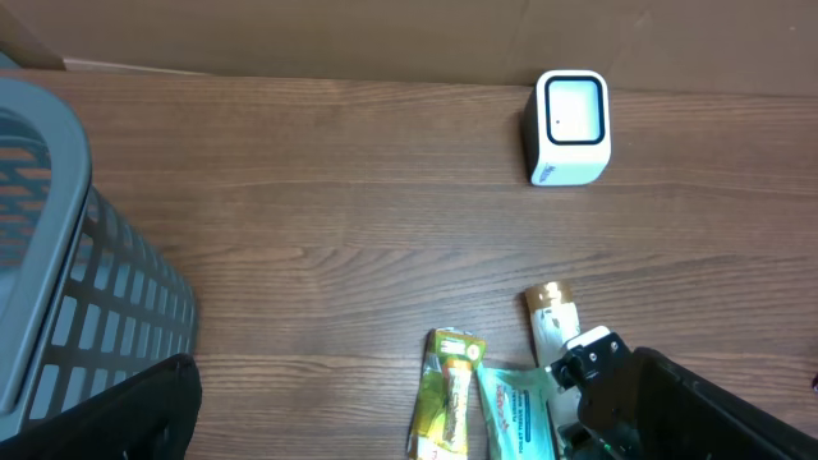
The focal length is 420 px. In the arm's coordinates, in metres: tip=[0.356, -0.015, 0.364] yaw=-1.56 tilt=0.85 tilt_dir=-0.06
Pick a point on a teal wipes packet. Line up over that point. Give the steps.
Teal wipes packet: at (513, 389)
Spot straight below the gripper: (382, 398)
Gap right in the picture ≈ 0.133 m
Gap up in the picture ≈ 0.009 m
Picture right, in the arm's axes = (cos(yaw), sin(yaw)) = (cos(-1.56), sin(-1.56)) = (0.011, -1.000)
Picture up, in the arm's axes = (-sin(yaw), cos(yaw)) = (1.000, 0.011)
Move = gap right × picture right + gap up × picture up = 0.133 × (0.011, -1.000) + 0.009 × (1.000, 0.011) = (0.010, -0.133) m
New position = tip + move = (0.356, -0.015) + (0.010, -0.133) = (0.366, -0.148) m
Distance to move = √(0.010² + (-0.133)²) = 0.133 m
Already lined up (within 0.02 m)? 0.133 ≥ 0.02, so no
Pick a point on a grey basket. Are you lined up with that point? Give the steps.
Grey basket: at (97, 304)
Spot straight below the gripper: (382, 398)
Gap right in the picture ≈ -0.182 m
Gap up in the picture ≈ 0.050 m
Picture right, in the arm's axes = (cos(yaw), sin(yaw)) = (cos(-1.56), sin(-1.56)) = (0.011, -1.000)
Picture up, in the arm's axes = (-sin(yaw), cos(yaw)) = (1.000, 0.011)
Move = gap right × picture right + gap up × picture up = -0.182 × (0.011, -1.000) + 0.050 × (1.000, 0.011) = (0.048, 0.183) m
New position = tip + move = (0.356, -0.015) + (0.048, 0.183) = (0.404, 0.168) m
Distance to move = √(0.048² + 0.183²) = 0.189 m
Lined up (within 0.02 m)? 0.189 ≥ 0.02, so no
